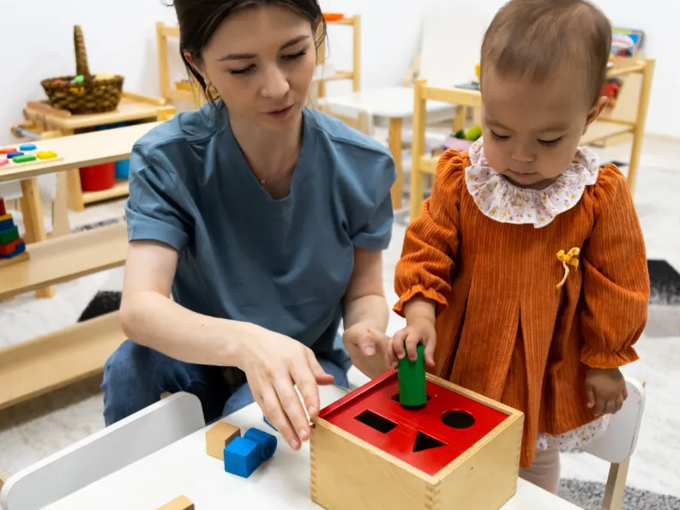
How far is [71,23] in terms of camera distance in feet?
10.8

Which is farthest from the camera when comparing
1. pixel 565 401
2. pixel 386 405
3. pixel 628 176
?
pixel 628 176

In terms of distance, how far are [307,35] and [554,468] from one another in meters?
0.73

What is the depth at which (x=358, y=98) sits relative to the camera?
11.3ft

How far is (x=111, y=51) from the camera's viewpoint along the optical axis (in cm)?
347

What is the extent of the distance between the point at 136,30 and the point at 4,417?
88.7 inches

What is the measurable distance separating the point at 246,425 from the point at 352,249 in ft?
1.14

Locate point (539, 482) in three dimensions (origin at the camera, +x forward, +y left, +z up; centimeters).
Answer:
(109, -30, -34)

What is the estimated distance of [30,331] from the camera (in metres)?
2.27

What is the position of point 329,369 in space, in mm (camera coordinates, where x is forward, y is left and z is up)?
(1201, 17, -188)

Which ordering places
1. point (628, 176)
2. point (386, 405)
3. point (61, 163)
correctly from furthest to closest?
point (628, 176), point (61, 163), point (386, 405)

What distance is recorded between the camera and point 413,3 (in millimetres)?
4624

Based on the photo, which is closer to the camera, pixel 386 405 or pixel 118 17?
pixel 386 405

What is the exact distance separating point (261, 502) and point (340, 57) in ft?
12.5

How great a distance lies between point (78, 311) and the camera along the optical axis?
2384 mm

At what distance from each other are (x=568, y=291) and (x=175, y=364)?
0.63 metres

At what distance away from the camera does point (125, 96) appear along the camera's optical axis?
3.39 meters

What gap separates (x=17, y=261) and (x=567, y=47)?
1660 millimetres

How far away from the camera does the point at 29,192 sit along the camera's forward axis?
2324 millimetres

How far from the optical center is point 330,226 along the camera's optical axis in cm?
112

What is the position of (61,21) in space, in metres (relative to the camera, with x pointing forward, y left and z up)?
(3.27, 1.24, 1.04)

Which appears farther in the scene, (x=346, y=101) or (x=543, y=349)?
(x=346, y=101)

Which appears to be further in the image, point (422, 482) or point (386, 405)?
point (386, 405)
